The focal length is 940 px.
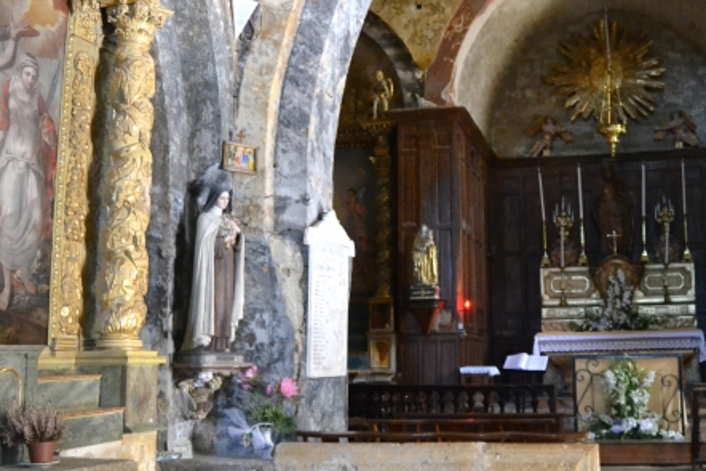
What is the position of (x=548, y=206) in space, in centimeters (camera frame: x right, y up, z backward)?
(335, 49, -1588)

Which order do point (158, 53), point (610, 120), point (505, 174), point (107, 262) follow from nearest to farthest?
point (107, 262) → point (158, 53) → point (610, 120) → point (505, 174)

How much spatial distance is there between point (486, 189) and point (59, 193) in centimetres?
1117

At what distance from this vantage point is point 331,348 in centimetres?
821

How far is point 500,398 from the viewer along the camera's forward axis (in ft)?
33.3

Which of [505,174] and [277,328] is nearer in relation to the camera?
[277,328]

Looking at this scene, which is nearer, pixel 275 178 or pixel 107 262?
pixel 107 262

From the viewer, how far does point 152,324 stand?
7.14 meters

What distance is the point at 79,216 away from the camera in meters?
5.51

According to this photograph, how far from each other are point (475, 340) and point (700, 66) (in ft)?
21.3

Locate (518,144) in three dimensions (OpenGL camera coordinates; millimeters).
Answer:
(2945, 1622, -16516)

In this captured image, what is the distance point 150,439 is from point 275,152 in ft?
9.97

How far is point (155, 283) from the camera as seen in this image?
23.7 feet

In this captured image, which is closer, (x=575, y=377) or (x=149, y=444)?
(x=149, y=444)

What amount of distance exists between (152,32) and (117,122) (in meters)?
0.66

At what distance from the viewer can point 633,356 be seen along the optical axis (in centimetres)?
977

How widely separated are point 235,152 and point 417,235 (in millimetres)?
5460

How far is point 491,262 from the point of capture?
52.0 ft

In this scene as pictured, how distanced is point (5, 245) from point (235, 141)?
9.68 feet

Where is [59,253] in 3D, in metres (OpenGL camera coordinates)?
(-1.62, -0.09, -5.36)

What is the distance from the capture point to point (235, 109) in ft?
25.6

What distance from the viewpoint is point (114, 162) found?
5.59 meters

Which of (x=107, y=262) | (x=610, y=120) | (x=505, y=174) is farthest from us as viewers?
(x=505, y=174)
